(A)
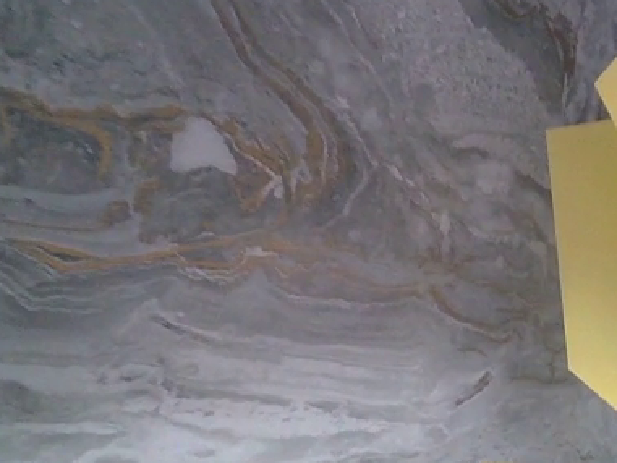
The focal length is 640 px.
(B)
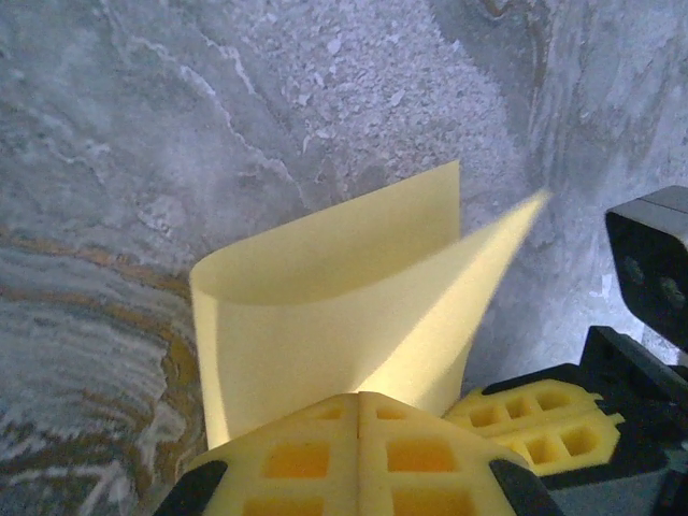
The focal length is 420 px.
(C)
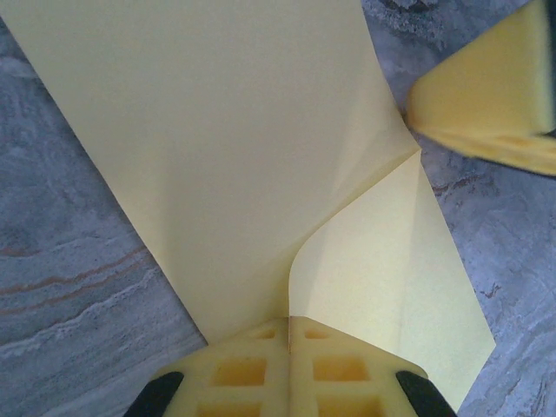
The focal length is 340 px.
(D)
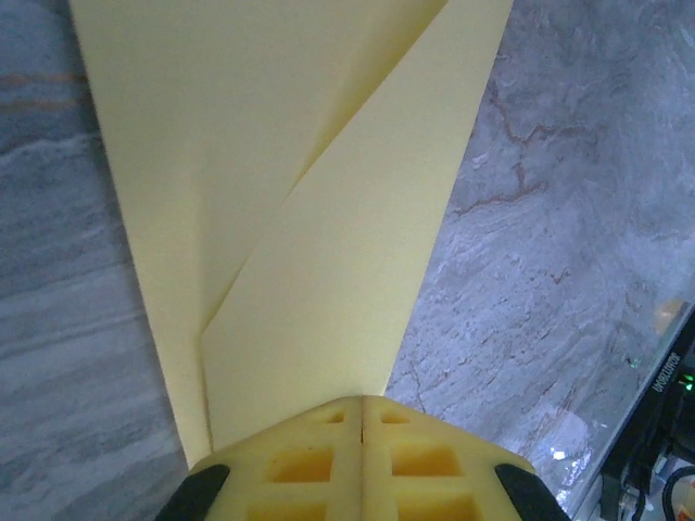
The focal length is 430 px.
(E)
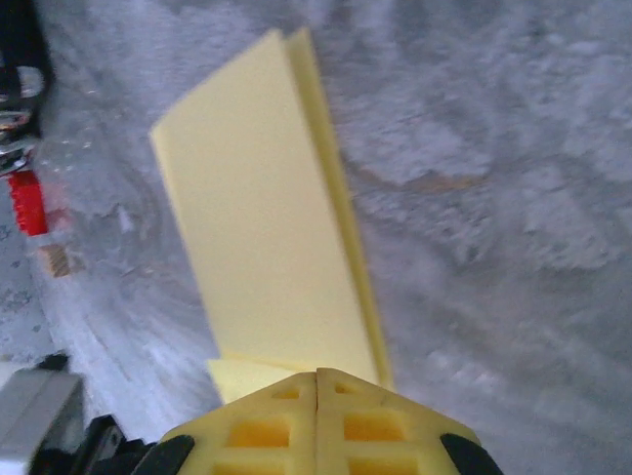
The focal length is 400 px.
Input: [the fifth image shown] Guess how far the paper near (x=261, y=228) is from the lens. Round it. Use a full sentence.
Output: The z-distance from the camera to the paper near (x=261, y=228) is 0.14 meters.
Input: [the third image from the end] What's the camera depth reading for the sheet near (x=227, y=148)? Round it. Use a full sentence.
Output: The distance between the lens and the sheet near (x=227, y=148) is 0.09 meters.
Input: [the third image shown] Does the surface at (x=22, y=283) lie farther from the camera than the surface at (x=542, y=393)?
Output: no
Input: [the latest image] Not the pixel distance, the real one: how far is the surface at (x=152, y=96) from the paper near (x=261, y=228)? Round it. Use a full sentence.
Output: The actual distance between the surface at (x=152, y=96) and the paper near (x=261, y=228) is close to 0.09 meters.
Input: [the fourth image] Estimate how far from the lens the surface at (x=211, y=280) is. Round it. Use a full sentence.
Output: From where the picture was taken, the surface at (x=211, y=280) is about 0.06 meters away.
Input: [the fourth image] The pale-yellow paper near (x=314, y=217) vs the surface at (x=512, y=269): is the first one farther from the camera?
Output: no
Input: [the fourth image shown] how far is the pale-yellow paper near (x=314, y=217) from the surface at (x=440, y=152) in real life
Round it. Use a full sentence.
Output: The straight-line distance between the surface at (x=440, y=152) and the pale-yellow paper near (x=314, y=217) is 0.04 meters.
